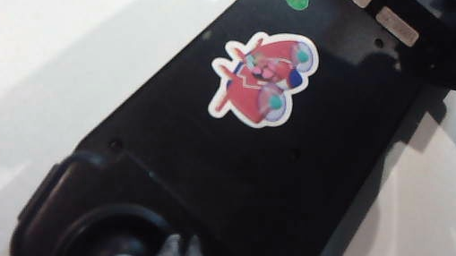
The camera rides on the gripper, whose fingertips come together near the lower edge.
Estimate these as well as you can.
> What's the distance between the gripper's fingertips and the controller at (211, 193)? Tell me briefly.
About 3.1 cm from the controller.
